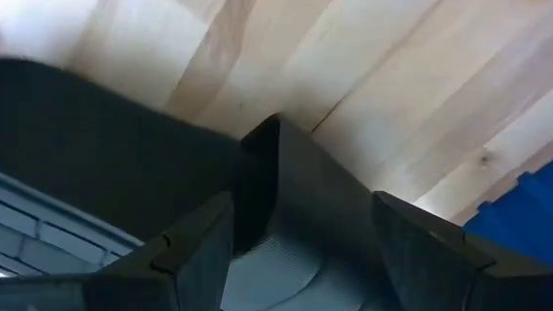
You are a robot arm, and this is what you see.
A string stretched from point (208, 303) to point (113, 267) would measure 3 centimetres.
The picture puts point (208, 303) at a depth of 8 centimetres.
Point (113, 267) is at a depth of 6 centimetres.
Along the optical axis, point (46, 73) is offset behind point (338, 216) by 4 centimetres.
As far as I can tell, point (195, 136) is 18 centimetres from the camera.
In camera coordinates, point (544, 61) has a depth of 17 centimetres.
